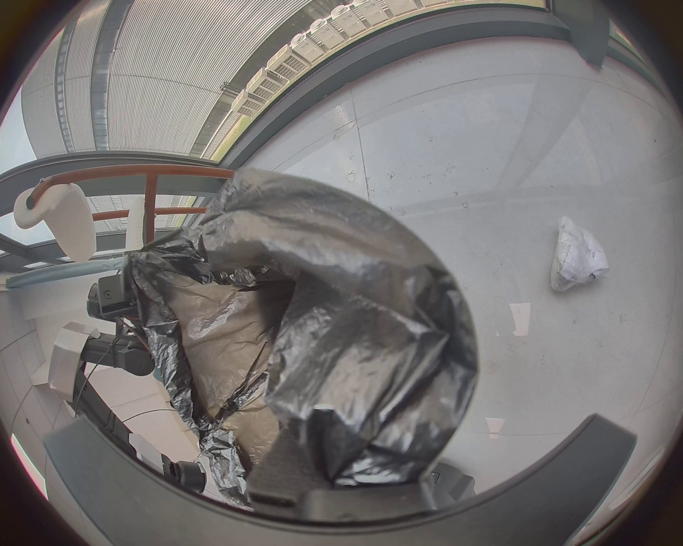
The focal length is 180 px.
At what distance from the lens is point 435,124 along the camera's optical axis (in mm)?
274

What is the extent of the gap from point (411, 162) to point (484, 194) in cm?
15.2

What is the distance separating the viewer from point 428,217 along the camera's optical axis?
0.32m

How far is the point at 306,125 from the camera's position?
45.8 cm

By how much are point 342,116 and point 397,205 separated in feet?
0.95

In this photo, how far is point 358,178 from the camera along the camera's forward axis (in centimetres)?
39.2

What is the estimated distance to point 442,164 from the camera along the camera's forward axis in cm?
28.6

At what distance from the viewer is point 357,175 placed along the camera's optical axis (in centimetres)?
39.3

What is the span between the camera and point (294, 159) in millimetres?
503

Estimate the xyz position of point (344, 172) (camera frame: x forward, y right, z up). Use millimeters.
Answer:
(411, 11, 243)

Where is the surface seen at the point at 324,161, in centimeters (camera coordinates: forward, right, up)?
(44.1, -4.3, 29.6)

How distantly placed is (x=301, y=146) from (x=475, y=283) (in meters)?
0.57

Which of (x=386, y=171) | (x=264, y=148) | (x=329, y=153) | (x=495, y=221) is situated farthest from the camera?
(x=264, y=148)

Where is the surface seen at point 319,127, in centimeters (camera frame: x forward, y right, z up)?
(43.2, -5.8, 41.0)

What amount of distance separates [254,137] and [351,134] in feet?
1.30

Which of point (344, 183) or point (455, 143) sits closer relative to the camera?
point (455, 143)

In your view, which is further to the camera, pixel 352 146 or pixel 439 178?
pixel 352 146

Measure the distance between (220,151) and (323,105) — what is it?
1.876ft

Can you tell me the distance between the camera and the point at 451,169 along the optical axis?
0.913 feet

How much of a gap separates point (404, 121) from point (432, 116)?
0.194 feet

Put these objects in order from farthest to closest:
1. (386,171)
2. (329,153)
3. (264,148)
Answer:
(264,148) > (329,153) > (386,171)

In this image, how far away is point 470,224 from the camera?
27.9 cm

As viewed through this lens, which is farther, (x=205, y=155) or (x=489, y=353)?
(x=205, y=155)
